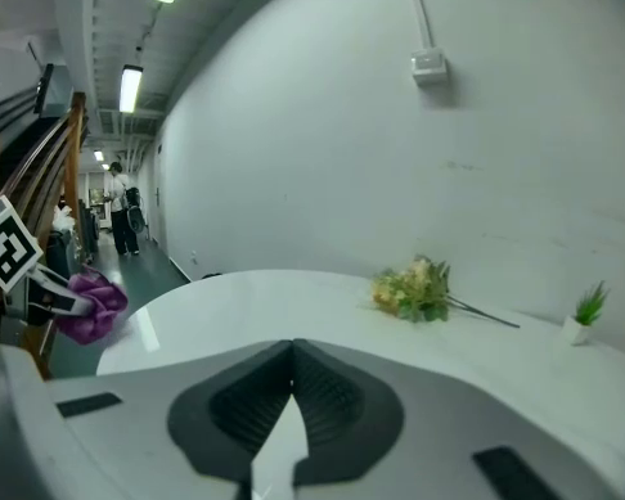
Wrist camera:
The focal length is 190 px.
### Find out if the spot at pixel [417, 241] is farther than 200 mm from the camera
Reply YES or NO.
YES.

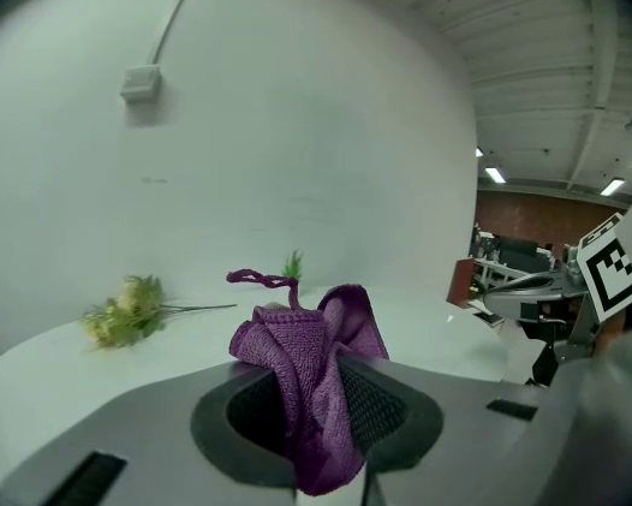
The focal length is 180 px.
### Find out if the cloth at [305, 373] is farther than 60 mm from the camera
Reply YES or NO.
YES.

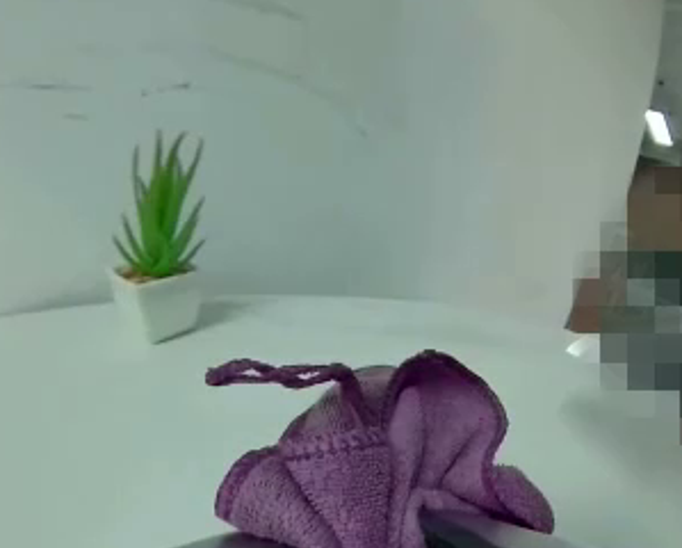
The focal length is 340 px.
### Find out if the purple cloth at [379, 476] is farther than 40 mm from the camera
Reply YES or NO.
YES.

